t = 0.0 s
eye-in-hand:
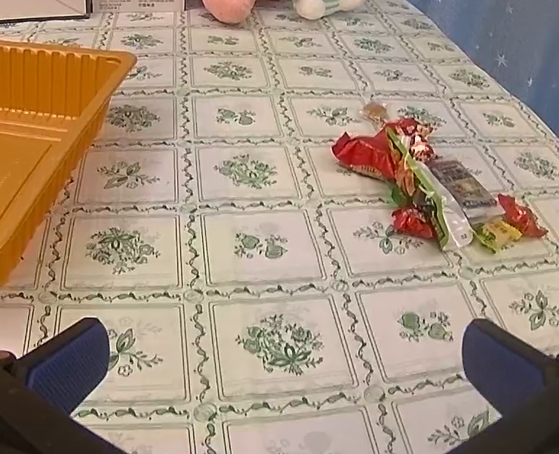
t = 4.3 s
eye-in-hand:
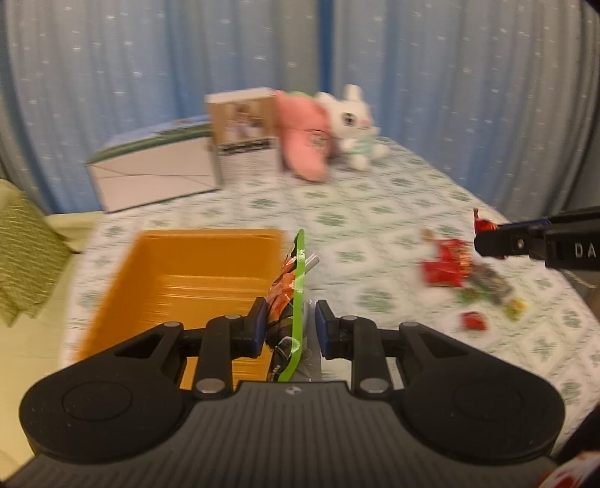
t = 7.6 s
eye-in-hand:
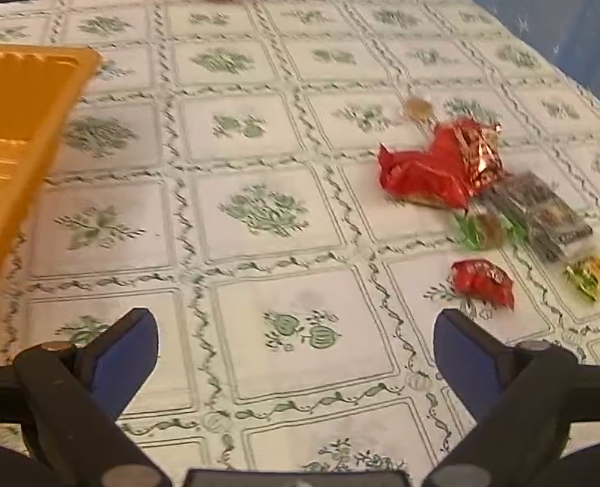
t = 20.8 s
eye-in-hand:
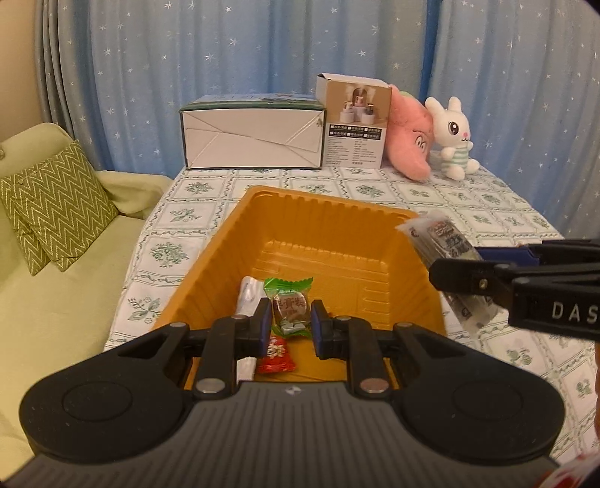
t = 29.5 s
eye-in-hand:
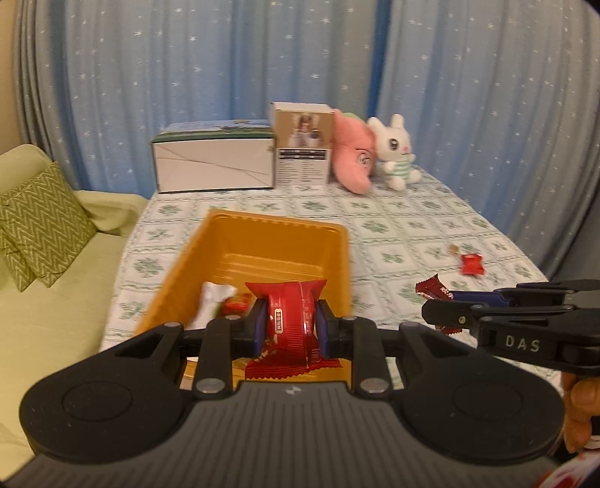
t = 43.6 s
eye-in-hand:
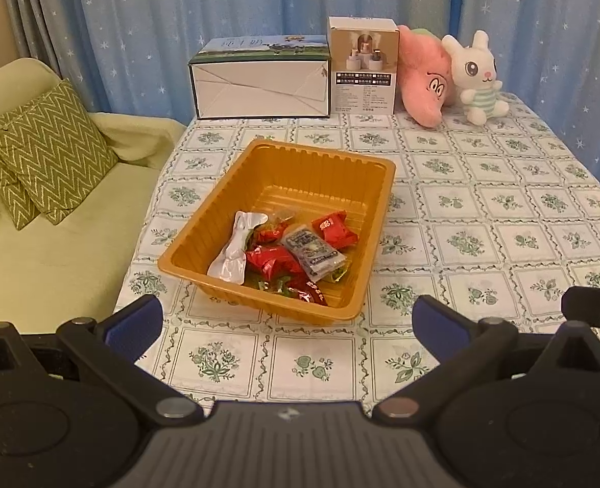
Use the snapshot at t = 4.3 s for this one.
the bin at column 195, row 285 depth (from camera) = 37.4 cm
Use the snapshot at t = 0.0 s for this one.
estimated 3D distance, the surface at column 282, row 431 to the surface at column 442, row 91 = 46.7 cm
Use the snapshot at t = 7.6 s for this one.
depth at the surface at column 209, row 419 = 25.2 cm
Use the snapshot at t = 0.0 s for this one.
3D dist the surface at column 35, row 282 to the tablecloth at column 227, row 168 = 19.3 cm
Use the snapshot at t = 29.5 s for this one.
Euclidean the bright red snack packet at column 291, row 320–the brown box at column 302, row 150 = 54.5 cm
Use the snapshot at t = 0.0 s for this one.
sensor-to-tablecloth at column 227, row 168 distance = 46.5 cm
